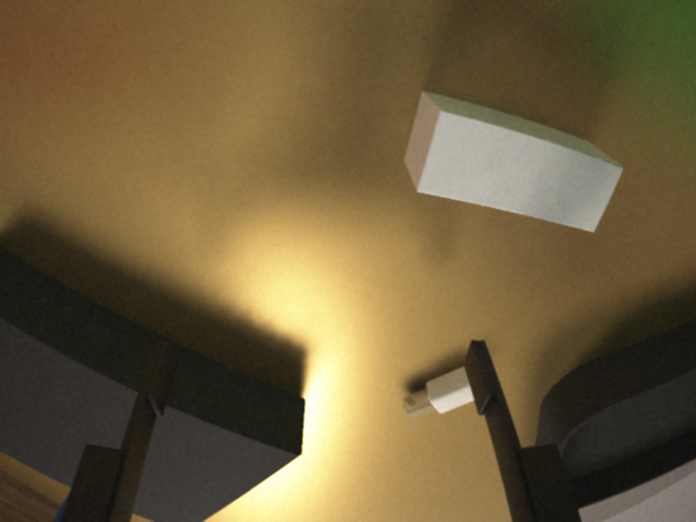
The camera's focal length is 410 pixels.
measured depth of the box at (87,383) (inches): 5.9
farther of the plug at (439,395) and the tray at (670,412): tray
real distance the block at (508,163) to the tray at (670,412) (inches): 11.4
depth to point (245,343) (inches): 7.2
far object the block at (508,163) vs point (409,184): point (409,184)
